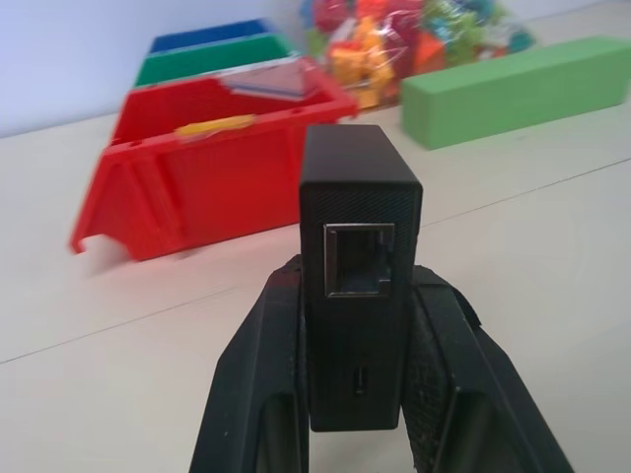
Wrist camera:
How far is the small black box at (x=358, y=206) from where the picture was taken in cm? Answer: ~6.5 cm
